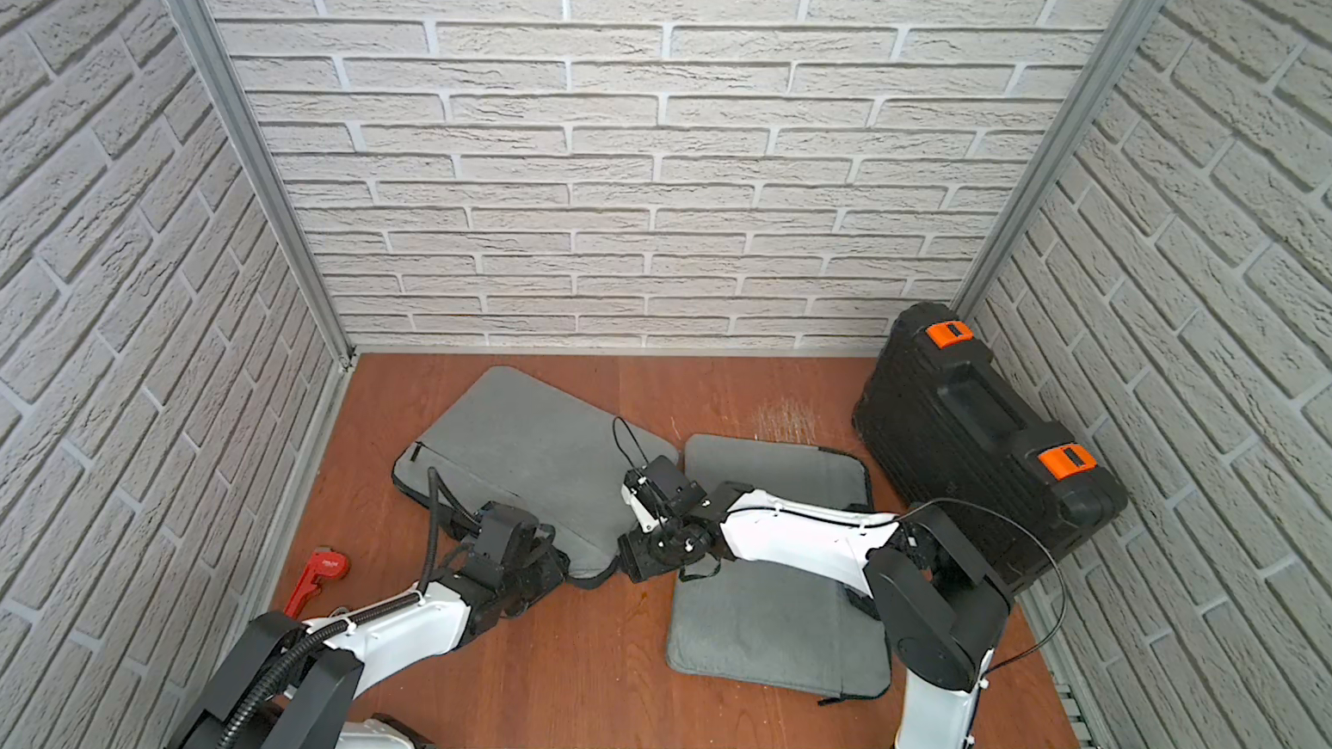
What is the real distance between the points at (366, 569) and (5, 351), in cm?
51.7
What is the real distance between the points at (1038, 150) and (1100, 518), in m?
0.578
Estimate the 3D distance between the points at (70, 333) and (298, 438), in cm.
50.5
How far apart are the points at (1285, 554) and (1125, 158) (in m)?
0.515
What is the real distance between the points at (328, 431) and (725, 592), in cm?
75.5
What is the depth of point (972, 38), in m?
0.833
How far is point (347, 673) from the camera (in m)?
0.444
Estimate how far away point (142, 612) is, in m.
0.741
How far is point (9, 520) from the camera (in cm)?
57.0
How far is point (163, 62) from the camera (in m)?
0.767
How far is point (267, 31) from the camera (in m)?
0.826
